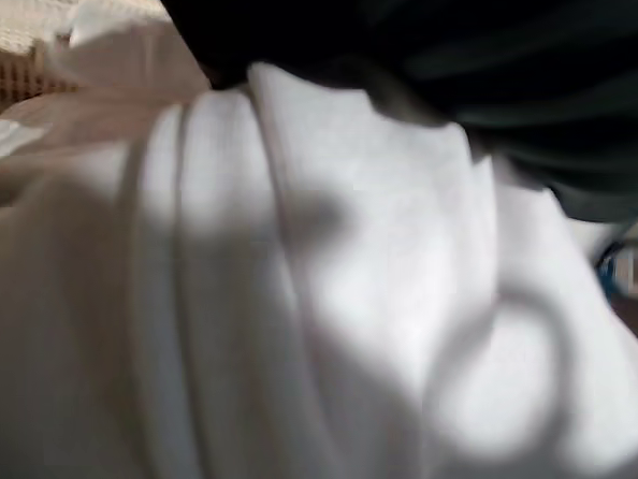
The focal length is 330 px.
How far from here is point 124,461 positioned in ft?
0.176

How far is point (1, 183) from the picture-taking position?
0.113 m

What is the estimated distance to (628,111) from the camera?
0.061 metres

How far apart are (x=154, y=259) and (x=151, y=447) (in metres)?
0.031

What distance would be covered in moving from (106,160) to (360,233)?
0.173 ft

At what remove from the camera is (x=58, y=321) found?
62 mm

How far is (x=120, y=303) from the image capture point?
66 millimetres

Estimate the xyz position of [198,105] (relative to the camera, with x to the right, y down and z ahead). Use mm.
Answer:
(-25, -28, 74)

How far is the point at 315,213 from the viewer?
63 millimetres

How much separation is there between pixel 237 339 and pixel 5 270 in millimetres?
46

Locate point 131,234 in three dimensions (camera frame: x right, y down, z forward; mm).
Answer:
(-35, -1, 63)

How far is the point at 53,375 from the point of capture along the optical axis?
0.190 feet

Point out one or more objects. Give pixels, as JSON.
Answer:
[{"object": "cloth", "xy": [350, 306]}]

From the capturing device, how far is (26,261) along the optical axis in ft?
0.210
